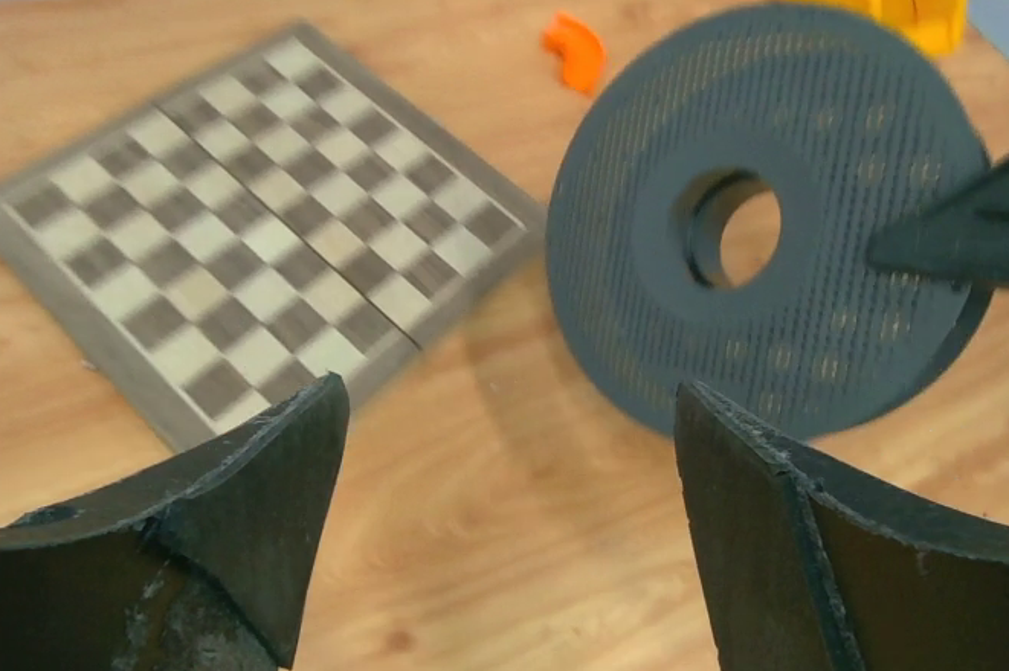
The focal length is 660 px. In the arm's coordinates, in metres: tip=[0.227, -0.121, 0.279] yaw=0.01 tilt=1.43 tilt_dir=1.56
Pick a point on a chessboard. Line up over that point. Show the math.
Chessboard: pixel (270, 232)
Where the gripper would land: (460, 584)
Gap right in the picture: about -0.138 m
Gap up in the picture: about 0.213 m
Picture right, in the arm's axes = (cos(yaw), sin(yaw)) = (cos(0.01), sin(0.01)) = (1.000, 0.010)
Picture up, in the arm's axes = (-sin(yaw), cos(yaw)) = (-0.010, 1.000)
Move = gap right * picture right + gap up * picture up = -0.138 * (1.000, 0.010) + 0.213 * (-0.010, 1.000) = (-0.140, 0.212) m
Target = tip + move = (0.227, -0.121) + (-0.140, 0.212) = (0.087, 0.091) m
Distance to move = sqrt((-0.140)^2 + 0.212^2) = 0.254 m
Lined up to begin with (within 0.02 m)? 0.254 >= 0.02, so no
